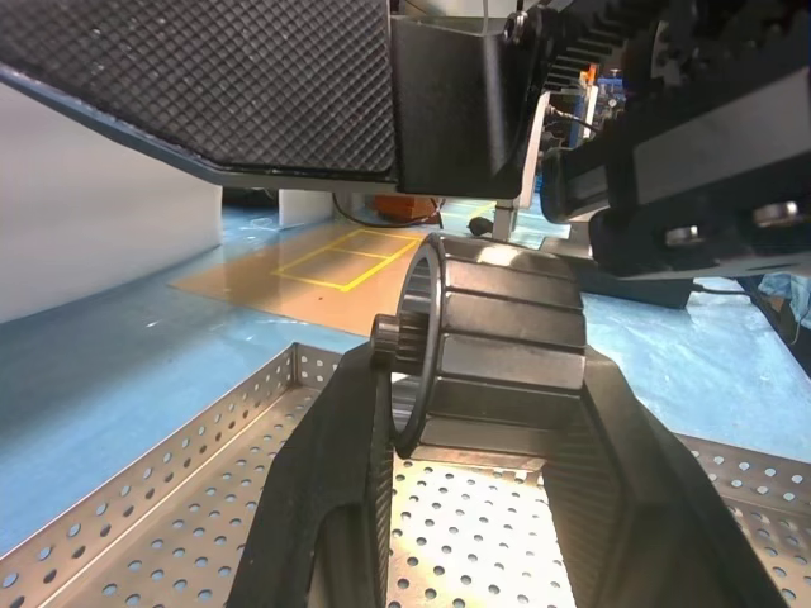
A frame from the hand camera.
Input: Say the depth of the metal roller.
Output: Approximately 70 mm
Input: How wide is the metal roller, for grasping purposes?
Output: Approximately 35 mm
